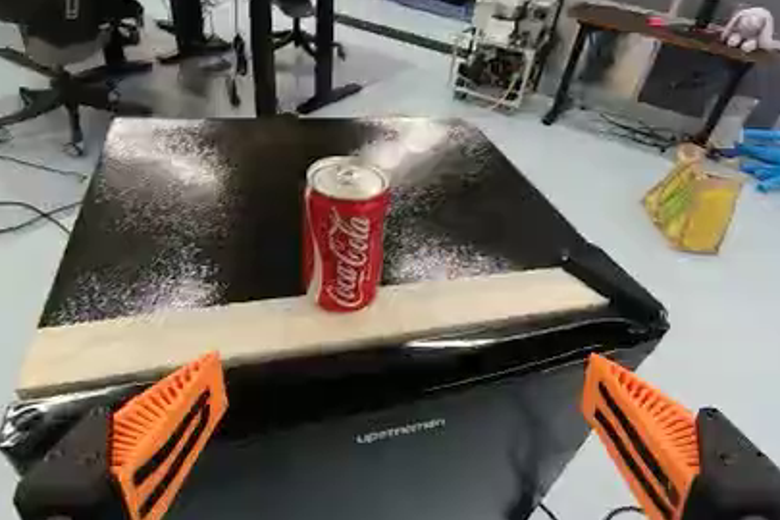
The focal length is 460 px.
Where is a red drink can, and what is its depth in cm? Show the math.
Position in the image: (347, 237)
Opposite edges: (346, 156), (346, 311)
Span in the image = 311 − 156 = 155 px
Physical span ≈ 11.2 cm
Distance = focal length × physical span / span in the image = 460 × 11.2 / 155 = 33.2 cm
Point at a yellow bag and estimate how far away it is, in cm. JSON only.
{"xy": [696, 203], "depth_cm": 191.3}
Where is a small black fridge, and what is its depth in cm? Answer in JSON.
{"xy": [345, 513], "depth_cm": 42.6}
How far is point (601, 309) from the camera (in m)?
0.400
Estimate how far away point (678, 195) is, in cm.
204.0
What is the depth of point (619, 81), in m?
3.067
